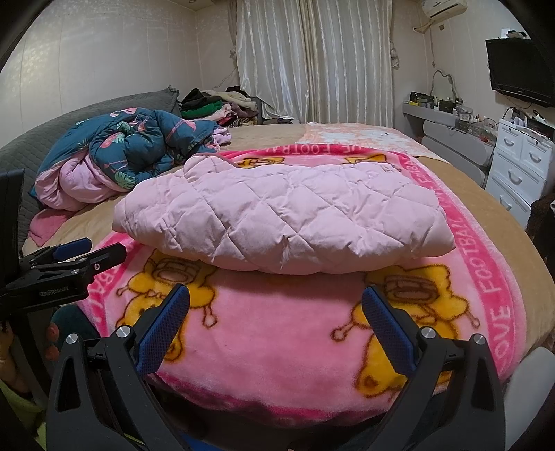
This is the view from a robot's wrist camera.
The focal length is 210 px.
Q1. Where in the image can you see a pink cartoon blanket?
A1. <278, 340>

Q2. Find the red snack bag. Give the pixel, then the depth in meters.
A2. no red snack bag in this image

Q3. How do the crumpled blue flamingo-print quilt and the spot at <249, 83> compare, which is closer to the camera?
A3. the crumpled blue flamingo-print quilt

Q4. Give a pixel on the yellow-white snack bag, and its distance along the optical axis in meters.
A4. can't see any yellow-white snack bag

